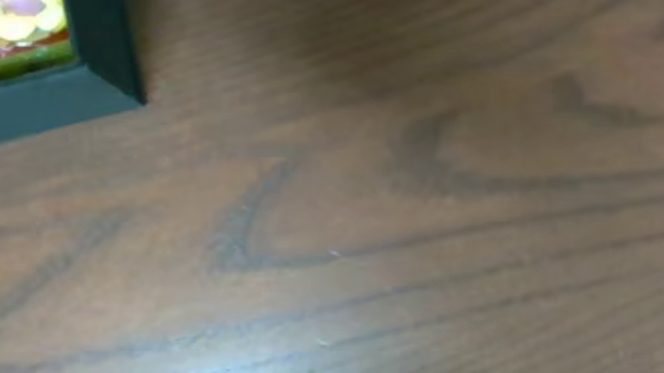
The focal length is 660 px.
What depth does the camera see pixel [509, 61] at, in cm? It's about 31.1cm away.
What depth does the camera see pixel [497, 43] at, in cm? It's about 31.2cm away.
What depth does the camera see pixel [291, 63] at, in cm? It's about 31.0cm away.
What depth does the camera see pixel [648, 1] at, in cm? It's about 31.4cm away.
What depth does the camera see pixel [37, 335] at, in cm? It's about 29.9cm away.
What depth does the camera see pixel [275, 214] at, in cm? It's about 30.5cm away.
